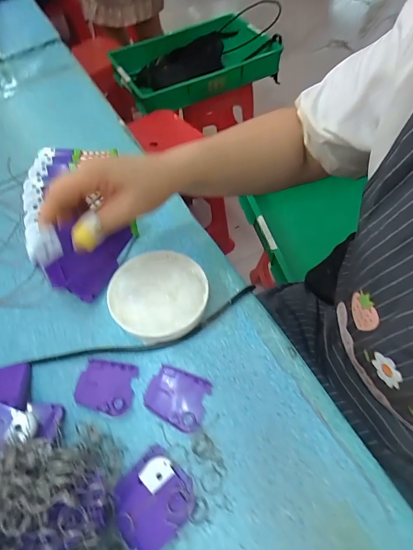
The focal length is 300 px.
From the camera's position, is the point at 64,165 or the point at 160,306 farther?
the point at 64,165

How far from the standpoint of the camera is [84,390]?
0.951ft

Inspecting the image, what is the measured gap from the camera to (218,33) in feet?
3.890

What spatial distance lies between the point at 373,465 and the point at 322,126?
326 mm

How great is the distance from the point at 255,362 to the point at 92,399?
0.167 meters

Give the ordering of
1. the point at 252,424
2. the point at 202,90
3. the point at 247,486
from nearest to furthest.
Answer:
the point at 247,486 → the point at 252,424 → the point at 202,90

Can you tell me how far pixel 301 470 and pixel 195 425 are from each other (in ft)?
0.327

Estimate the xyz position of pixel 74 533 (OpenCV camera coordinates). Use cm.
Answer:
(-9.4, 18.3, 19.6)

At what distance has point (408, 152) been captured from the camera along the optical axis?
0.826ft

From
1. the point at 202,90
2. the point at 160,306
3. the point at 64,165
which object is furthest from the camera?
the point at 202,90

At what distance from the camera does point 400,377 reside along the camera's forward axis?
0.267 meters

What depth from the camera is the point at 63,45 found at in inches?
27.58

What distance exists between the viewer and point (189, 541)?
8.94 inches

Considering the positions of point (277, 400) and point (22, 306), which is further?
point (22, 306)

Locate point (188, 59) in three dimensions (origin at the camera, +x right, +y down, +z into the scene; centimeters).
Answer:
(-7.3, -78.2, 117.3)

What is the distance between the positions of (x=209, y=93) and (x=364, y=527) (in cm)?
121.8

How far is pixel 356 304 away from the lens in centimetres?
32.1

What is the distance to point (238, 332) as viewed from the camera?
32.5 cm

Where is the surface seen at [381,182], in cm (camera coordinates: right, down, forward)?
(14.9, -7.7, 27.5)

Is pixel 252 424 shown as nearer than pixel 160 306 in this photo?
Yes

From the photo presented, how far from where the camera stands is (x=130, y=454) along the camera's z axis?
262 millimetres

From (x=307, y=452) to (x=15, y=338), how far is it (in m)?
0.323

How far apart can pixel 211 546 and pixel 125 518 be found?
2.86 inches
